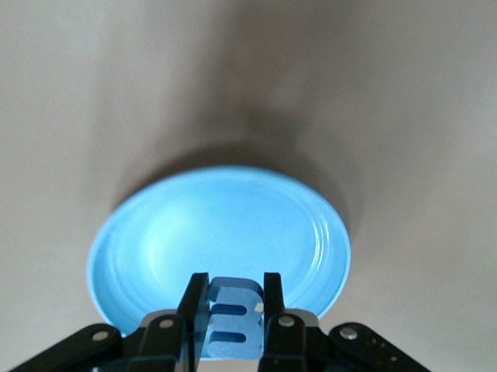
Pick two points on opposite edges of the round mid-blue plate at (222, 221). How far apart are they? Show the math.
Physical size ≈ 18.5 cm
Edge pixels: (89, 258), (346, 234)
Size in pixels = √((346 − 89)² + (258 − 234)²) = 258 px
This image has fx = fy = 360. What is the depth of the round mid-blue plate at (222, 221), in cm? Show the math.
Distance = focal length × physical size ÷ size in pixels = 360 × 18.5 ÷ 258 = 25.8 cm
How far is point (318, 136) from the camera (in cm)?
25.8
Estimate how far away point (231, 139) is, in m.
0.25
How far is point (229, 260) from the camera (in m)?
0.29
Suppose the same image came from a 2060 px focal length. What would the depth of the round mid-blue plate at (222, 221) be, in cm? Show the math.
Distance = focal length × physical size ÷ size in pixels = 2060 × 18.5 ÷ 258 = 147.7 cm
